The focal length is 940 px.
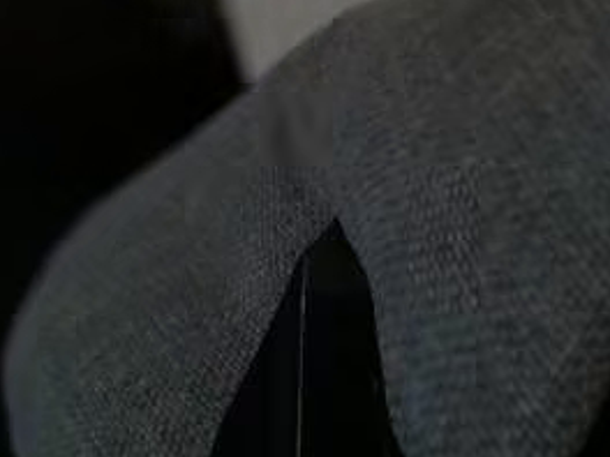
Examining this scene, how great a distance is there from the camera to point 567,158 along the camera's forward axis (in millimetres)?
74

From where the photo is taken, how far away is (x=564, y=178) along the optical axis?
0.073 metres

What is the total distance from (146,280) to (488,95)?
61 millimetres

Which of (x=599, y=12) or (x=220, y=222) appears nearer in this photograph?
(x=599, y=12)

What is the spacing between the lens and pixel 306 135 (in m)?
0.111

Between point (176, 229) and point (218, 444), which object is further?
point (176, 229)

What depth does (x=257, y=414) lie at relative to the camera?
0.251 ft

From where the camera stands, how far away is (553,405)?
0.069 meters

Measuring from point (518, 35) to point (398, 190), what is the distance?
0.062 ft

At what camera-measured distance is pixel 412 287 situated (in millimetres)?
76

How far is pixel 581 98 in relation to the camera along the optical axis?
7.6 cm

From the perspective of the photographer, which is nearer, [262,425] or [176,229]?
[262,425]

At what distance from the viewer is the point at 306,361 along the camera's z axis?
7.7cm

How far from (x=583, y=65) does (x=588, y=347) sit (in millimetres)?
25

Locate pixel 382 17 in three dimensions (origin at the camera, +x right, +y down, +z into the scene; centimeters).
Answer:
(0.9, -2.5, 11.0)

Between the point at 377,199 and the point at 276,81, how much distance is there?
53 mm

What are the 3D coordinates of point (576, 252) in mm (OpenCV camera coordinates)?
(20, 2, 70)

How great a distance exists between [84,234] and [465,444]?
9.0 cm

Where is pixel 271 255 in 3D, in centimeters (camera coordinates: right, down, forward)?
(-0.4, 0.3, 11.0)

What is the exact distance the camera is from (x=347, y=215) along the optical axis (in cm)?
8.9
